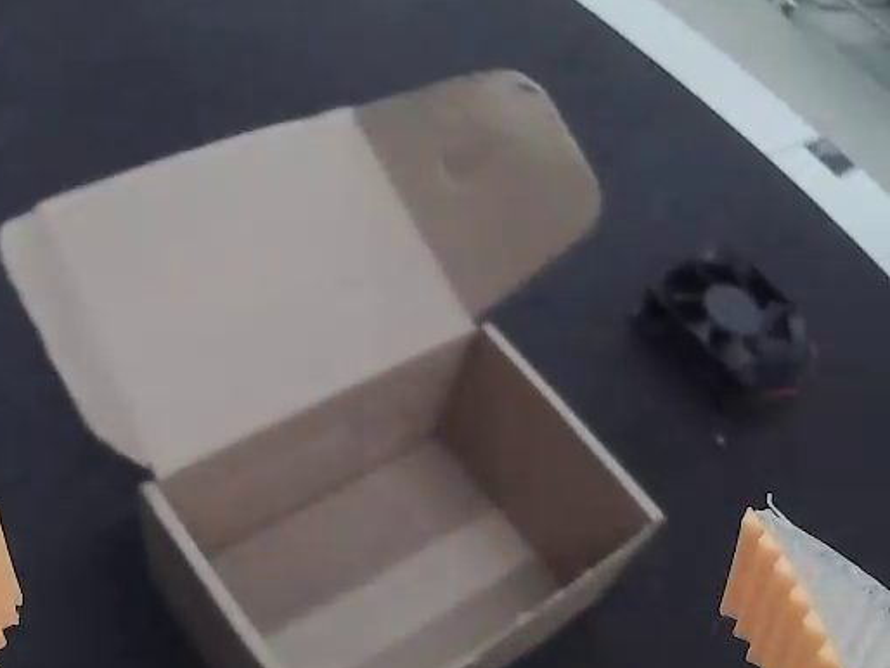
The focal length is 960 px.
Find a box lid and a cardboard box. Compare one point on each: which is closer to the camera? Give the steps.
Box lid: pixel (219, 288), depth ~ 38.6 cm
Cardboard box: pixel (380, 513), depth ~ 46.3 cm
Compare the depths: 38.6 < 46.3
Closer to the camera: box lid
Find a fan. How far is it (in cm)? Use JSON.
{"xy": [714, 301], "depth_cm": 56.3}
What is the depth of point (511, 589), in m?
0.45
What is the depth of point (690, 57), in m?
0.81
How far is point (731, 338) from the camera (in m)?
0.55
